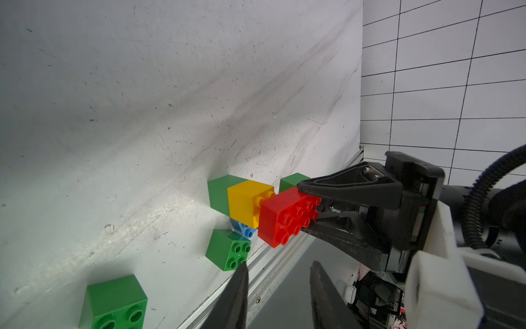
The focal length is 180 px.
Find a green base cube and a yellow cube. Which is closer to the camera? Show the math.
Green base cube: pixel (218, 185), depth ≈ 20.8 cm
Yellow cube: pixel (247, 193), depth ≈ 18.0 cm
Compare the depths: 18.0 < 20.8
Closer: yellow cube
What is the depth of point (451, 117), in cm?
51.6
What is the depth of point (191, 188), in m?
0.20
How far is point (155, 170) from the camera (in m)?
0.17
